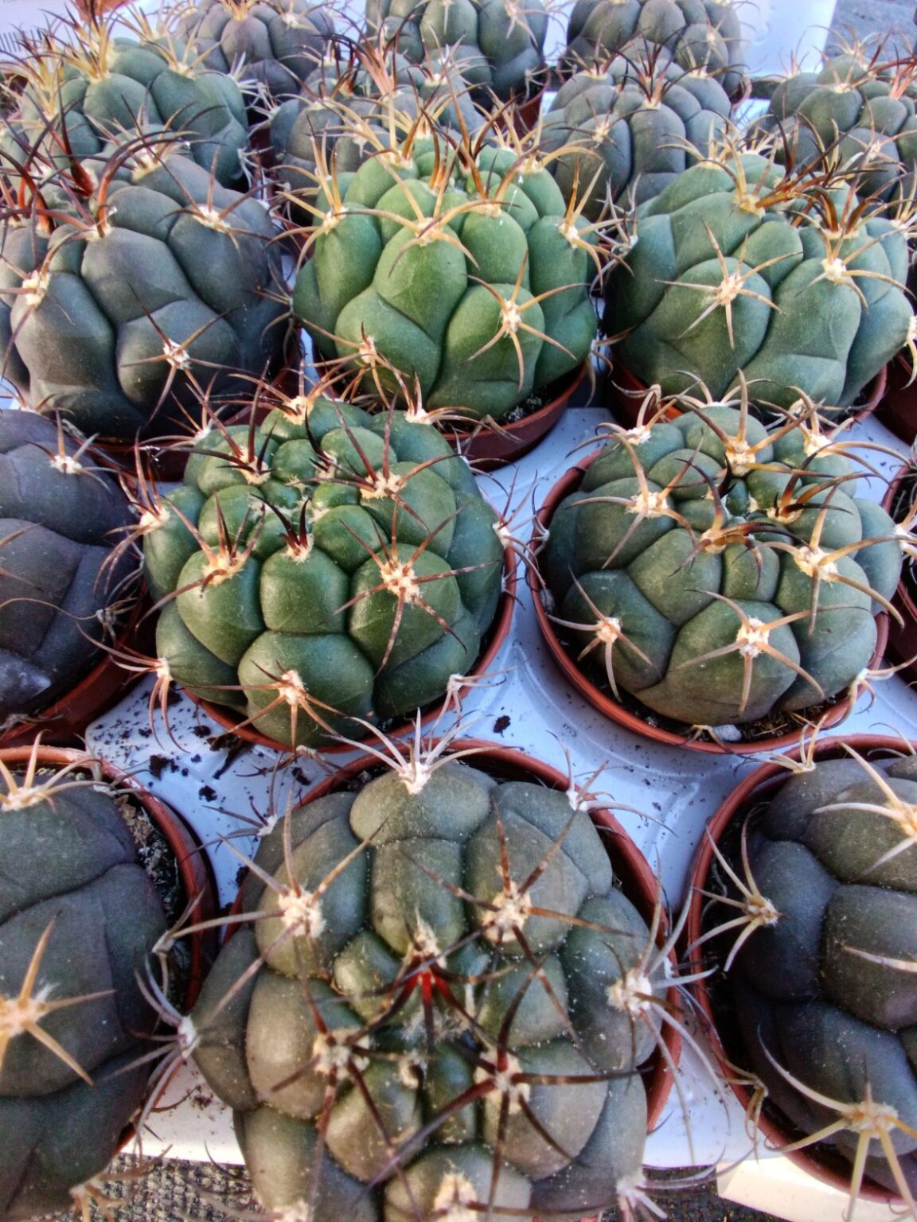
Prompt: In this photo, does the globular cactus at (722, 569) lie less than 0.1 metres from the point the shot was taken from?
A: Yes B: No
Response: B

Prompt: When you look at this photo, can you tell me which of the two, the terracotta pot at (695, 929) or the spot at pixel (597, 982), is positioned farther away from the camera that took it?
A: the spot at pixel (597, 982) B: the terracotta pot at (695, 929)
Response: B

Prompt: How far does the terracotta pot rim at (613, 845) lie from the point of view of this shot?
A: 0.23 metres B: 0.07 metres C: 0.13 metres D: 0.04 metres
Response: A

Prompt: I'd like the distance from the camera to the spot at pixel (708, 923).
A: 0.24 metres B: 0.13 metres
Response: A

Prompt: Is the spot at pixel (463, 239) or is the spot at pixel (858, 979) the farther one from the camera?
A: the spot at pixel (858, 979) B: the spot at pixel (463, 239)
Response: B

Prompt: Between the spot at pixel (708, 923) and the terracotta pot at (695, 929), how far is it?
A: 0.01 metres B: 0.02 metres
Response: A

